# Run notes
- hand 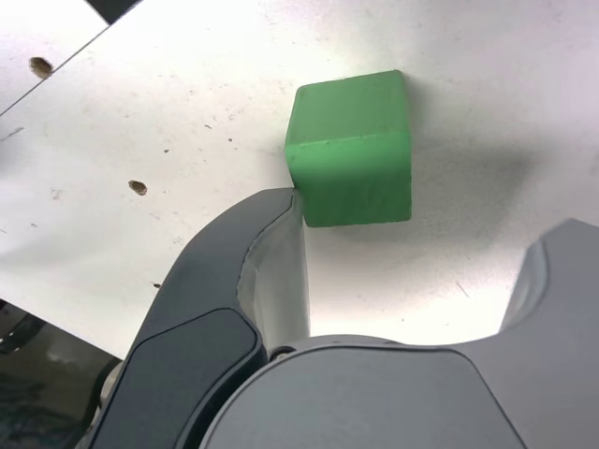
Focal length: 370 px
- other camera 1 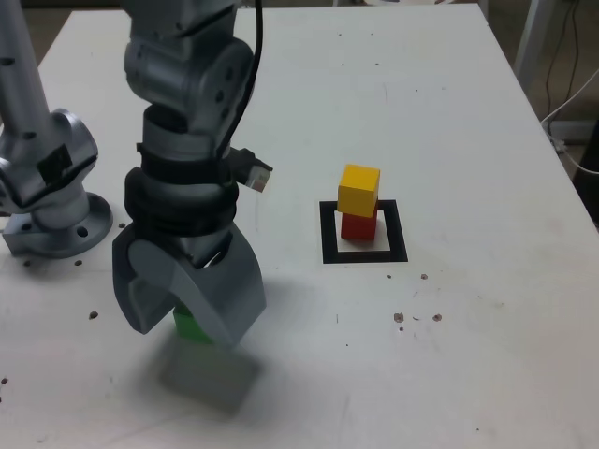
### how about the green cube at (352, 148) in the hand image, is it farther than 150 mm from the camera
nope

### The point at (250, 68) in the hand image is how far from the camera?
roughly 139 mm

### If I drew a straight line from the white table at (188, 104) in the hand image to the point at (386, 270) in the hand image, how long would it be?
roughly 144 mm

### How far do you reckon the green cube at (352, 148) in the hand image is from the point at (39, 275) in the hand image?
roughly 279 mm

